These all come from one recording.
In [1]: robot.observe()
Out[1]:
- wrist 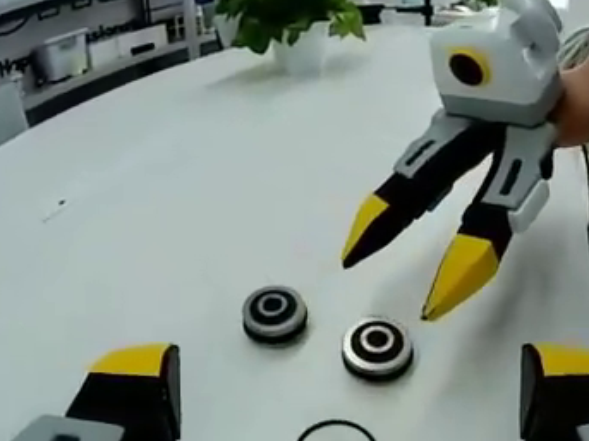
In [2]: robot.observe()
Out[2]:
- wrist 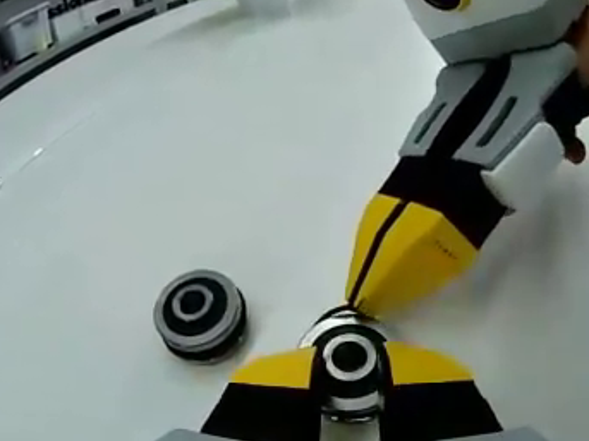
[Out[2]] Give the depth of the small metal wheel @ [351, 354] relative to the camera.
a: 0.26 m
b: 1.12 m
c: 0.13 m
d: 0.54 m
c: 0.13 m

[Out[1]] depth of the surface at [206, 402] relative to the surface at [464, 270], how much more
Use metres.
0.04 m.

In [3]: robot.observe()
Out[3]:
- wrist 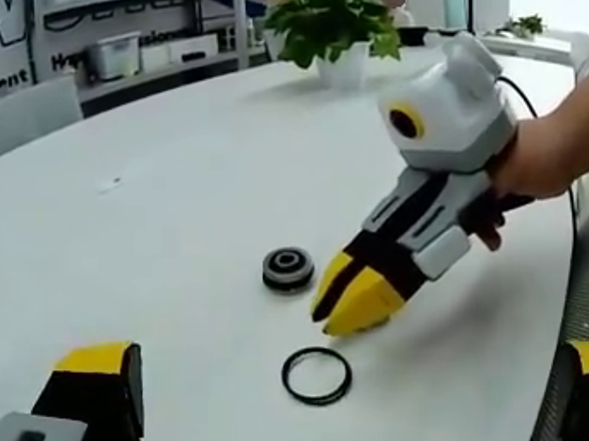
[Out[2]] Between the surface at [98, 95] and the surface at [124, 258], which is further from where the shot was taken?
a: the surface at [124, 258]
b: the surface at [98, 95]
b: the surface at [98, 95]

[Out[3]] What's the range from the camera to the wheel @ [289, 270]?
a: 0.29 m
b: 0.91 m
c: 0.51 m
a: 0.29 m

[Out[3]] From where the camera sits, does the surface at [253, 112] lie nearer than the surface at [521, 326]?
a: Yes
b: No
b: No

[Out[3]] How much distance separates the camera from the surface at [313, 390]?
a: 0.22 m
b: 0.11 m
a: 0.22 m

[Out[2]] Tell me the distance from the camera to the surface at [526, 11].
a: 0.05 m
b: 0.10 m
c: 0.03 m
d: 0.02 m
b: 0.10 m

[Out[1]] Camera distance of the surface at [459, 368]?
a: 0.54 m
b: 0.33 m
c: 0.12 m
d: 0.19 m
d: 0.19 m

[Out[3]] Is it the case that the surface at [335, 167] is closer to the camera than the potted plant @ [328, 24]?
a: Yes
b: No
a: Yes

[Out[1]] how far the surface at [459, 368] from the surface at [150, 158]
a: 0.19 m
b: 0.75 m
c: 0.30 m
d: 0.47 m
d: 0.47 m

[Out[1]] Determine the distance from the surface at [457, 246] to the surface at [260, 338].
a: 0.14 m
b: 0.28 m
a: 0.14 m

